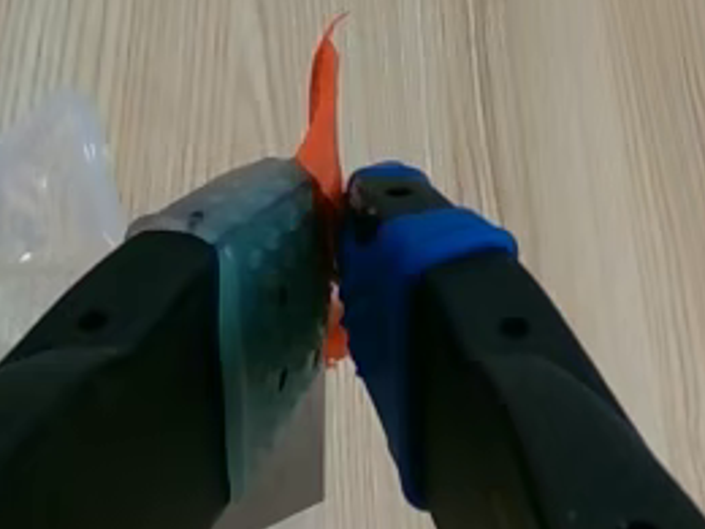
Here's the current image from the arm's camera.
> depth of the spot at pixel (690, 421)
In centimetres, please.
Its depth is about 38.8 centimetres.
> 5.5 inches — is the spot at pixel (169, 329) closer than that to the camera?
Yep.
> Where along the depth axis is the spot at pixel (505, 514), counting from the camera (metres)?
Around 0.078 metres.
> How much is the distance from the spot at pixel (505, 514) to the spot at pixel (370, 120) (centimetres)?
My estimate is 29.4 centimetres.
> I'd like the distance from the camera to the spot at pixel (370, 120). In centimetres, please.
Maybe 36.4 centimetres.
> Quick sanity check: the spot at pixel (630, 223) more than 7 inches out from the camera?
Yep.
